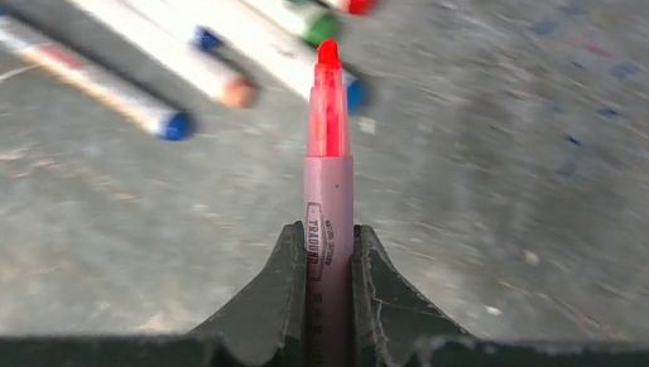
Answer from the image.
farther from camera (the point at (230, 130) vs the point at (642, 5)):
the point at (230, 130)
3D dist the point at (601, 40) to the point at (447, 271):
92 millimeters
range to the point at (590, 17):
163 millimeters
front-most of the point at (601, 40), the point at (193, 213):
the point at (601, 40)
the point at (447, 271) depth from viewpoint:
196 millimeters
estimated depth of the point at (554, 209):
179 millimeters
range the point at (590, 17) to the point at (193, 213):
160 millimeters
